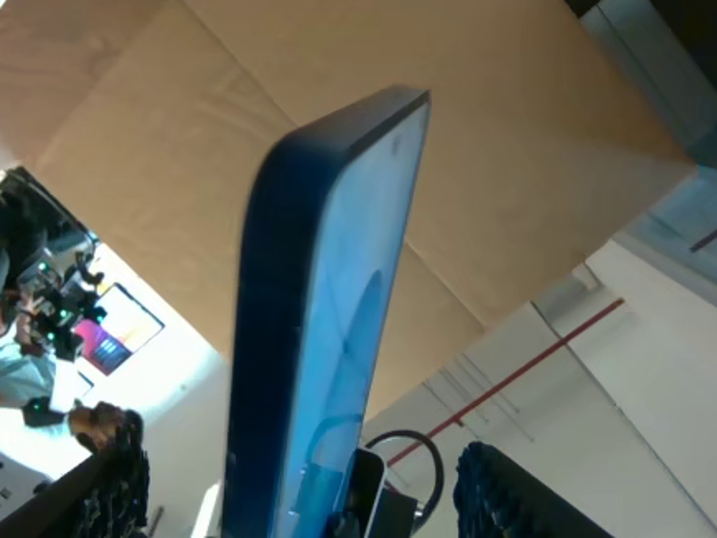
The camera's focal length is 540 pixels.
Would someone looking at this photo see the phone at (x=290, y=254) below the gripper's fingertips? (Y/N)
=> N
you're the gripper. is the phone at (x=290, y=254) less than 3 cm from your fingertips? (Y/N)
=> N
